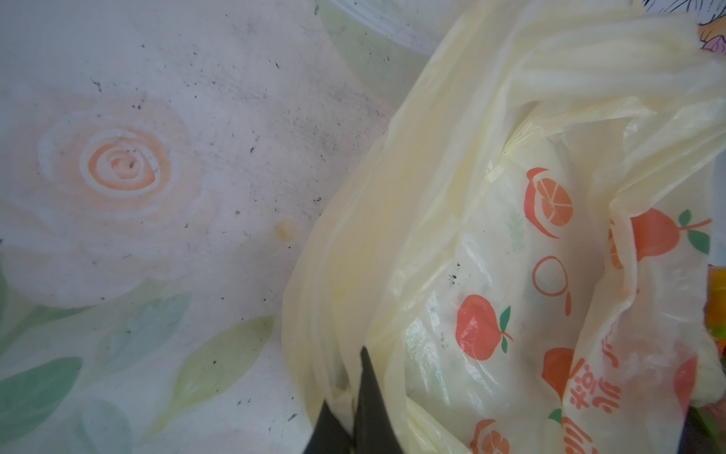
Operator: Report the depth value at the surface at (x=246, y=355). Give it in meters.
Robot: About 0.135 m.
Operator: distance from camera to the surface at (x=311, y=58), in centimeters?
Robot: About 17.2 cm.
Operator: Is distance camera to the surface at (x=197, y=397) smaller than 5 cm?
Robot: No.
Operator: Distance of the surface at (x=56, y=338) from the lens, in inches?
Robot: About 4.3 in.
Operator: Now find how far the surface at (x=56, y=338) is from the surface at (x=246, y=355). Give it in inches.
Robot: About 3.1 in.
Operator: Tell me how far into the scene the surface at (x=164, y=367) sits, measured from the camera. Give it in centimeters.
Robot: About 12.2 cm.
